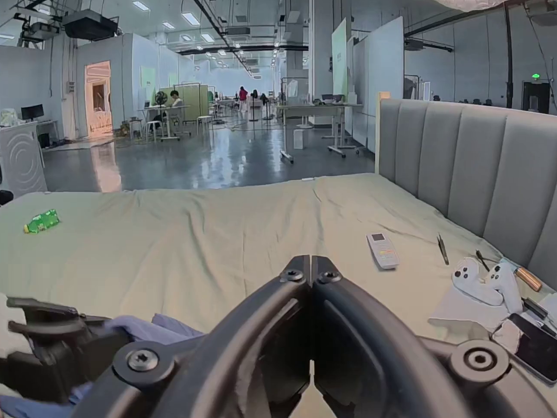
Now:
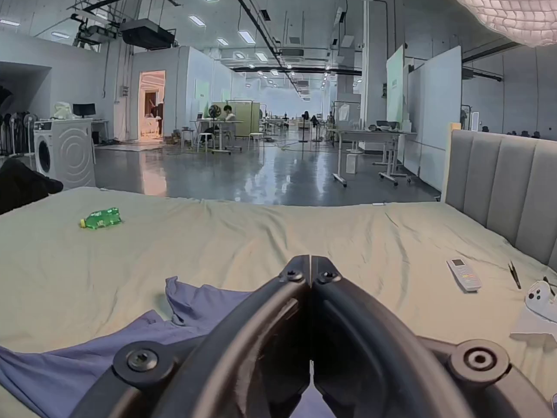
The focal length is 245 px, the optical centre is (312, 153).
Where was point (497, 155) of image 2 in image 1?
[423, 122]
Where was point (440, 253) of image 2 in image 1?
[360, 227]
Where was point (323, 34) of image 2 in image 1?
[270, 11]
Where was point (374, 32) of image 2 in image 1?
[320, 7]
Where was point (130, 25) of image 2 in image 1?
[72, 17]
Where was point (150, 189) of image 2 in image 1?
[105, 186]
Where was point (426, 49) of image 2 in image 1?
[374, 22]
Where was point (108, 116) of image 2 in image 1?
[56, 115]
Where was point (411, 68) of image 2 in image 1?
[356, 40]
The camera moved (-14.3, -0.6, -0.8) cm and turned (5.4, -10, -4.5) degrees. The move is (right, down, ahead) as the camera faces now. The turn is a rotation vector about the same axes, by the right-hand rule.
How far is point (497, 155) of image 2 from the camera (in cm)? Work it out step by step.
Match in image 1: (423, 122)
Lens distortion: too large to triangulate
Depth ≈ 70.3 cm
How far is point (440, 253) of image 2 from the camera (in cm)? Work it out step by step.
Match in image 1: (360, 227)
Lens distortion: too large to triangulate
Depth ≈ 62.1 cm
